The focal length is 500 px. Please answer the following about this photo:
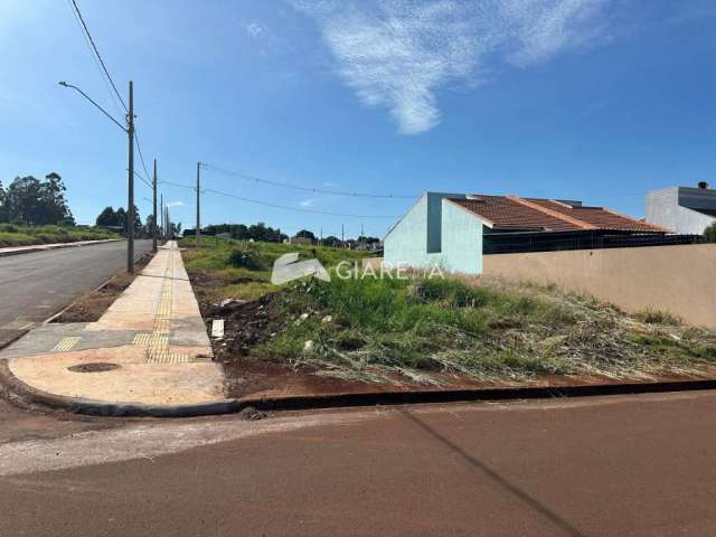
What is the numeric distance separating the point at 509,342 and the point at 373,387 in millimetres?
3325

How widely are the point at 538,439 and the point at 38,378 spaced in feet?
18.7

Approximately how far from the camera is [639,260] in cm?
1185

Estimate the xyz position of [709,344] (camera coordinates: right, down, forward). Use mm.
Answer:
(6373, 1368, 9047)

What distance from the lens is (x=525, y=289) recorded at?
43.5 ft

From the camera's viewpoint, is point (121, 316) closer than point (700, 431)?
No

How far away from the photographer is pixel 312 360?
23.4 feet

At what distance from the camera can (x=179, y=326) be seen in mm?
10016

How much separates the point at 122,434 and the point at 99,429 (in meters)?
0.31

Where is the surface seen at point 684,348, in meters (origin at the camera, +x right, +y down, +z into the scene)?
(5.80, 1.42, 8.89)

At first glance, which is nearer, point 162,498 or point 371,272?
point 162,498

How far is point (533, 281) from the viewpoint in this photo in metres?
15.5

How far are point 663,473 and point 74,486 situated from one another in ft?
14.6

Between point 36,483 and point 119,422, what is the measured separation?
4.70 feet

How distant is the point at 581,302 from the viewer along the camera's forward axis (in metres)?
12.0

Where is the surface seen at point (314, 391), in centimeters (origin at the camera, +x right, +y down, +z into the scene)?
(-51, 145, 592)

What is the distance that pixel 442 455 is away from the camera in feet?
13.9

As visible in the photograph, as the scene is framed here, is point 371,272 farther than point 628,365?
Yes

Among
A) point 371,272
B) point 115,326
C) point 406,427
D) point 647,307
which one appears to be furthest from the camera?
point 371,272

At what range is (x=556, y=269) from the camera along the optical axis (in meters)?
14.8

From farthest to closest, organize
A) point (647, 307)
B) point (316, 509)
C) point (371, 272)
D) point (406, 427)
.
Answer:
1. point (371, 272)
2. point (647, 307)
3. point (406, 427)
4. point (316, 509)

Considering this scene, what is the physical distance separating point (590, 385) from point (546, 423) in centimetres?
191

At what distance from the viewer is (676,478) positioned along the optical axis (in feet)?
12.8
